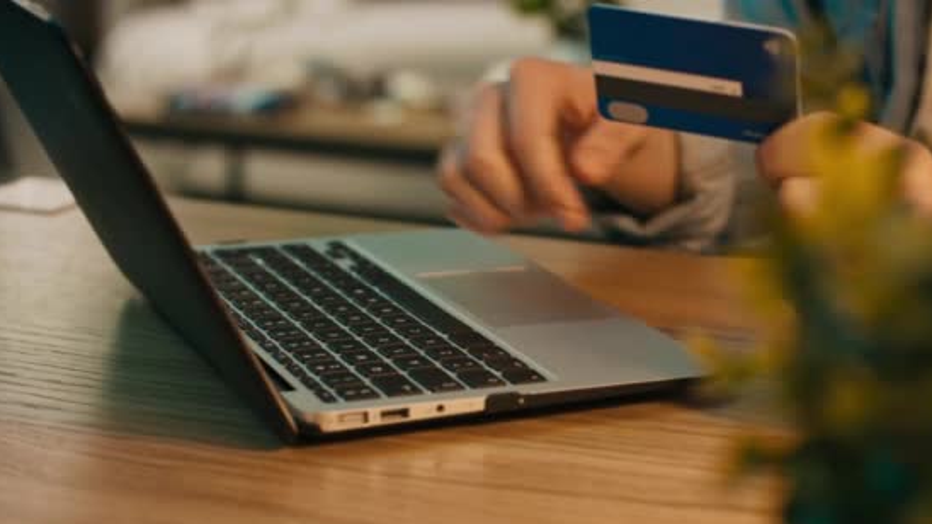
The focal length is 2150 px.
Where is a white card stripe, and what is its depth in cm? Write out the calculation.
Pixel: (670, 79)
Edge pixels: (592, 65), (742, 91)
Span in pixels = √((742 - 592)² + (91 - 65)²) = 152 px
True span ≈ 6.6 cm
Distance = focal length · true span / span in pixels = 2150 · 6.6 / 152 = 93.4 cm
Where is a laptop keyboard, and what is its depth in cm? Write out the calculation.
Pixel: (352, 324)
Edge pixels: (199, 259), (539, 381)
Span in pixels = √((539 - 199)² + (381 - 259)²) = 361 px
True span ≈ 15.3 cm
Distance = focal length · true span / span in pixels = 2150 · 15.3 / 361 = 91.1 cm
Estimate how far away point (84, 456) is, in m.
0.81
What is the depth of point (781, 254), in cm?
54.0
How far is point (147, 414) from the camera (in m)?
0.85
